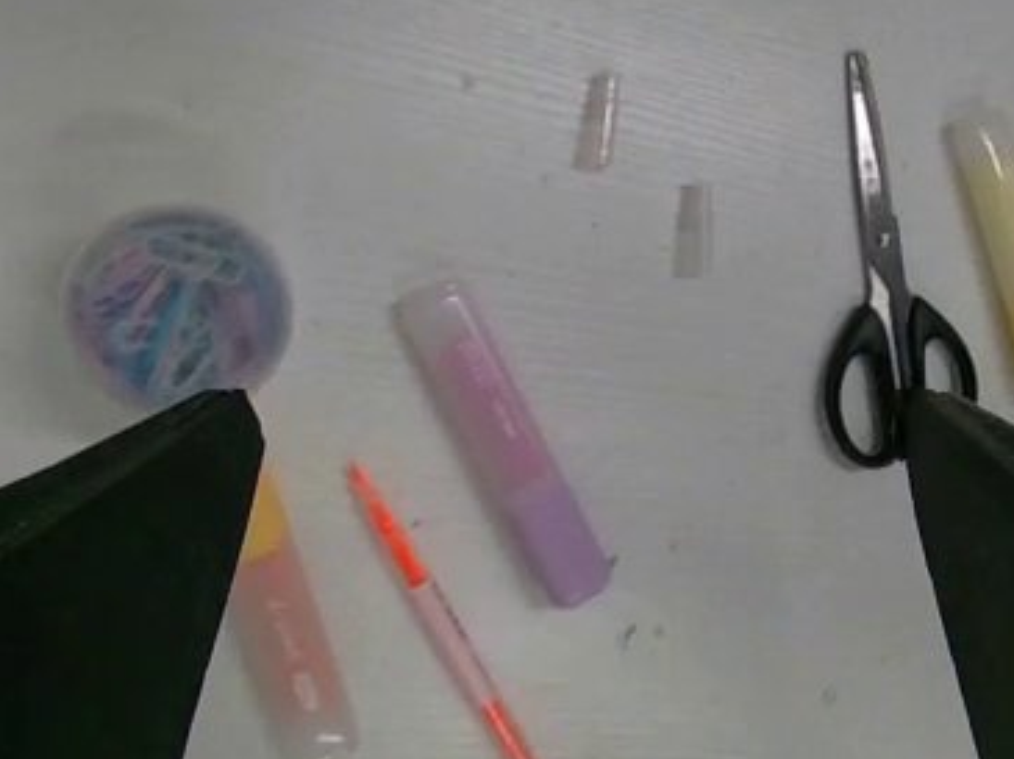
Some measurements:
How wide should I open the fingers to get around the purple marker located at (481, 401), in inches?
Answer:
0.9in
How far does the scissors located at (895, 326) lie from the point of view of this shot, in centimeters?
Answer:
41.4cm
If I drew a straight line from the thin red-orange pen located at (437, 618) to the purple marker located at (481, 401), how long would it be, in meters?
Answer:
0.074m
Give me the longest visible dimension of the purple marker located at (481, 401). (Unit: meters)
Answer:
0.117m
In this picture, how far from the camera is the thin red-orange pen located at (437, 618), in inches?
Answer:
14.2in
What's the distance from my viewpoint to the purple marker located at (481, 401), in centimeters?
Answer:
35.5cm
